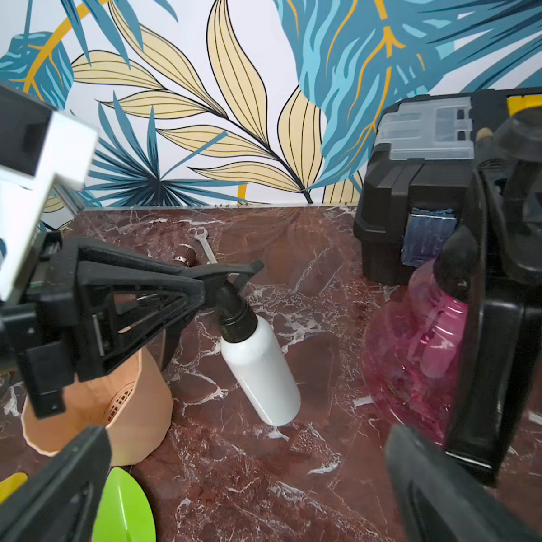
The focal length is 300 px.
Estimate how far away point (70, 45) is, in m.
0.563
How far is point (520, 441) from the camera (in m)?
0.304
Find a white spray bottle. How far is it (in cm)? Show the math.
Pixel: (252, 354)
Endpoints: (230, 369), (277, 341)
Apparent size = √((277 − 230)² + (369 − 341)²) = 55 px
Physical size ≈ 4.6 cm
Depth = focal length × physical size / apparent size = 300 × 4.6 / 55 = 25.1 cm
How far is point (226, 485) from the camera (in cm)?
34.4
